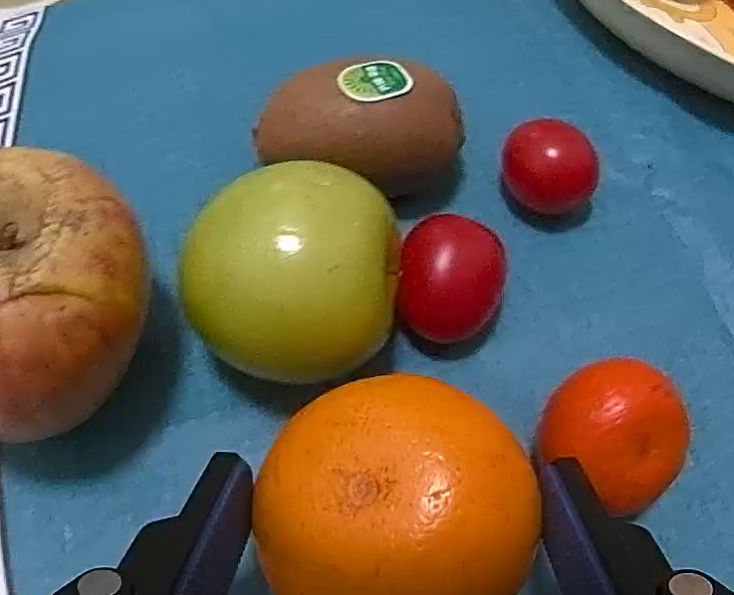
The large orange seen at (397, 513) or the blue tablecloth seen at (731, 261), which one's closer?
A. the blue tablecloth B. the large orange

B

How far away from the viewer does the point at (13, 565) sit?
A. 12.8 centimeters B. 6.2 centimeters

A

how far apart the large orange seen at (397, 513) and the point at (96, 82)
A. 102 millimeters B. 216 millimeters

B

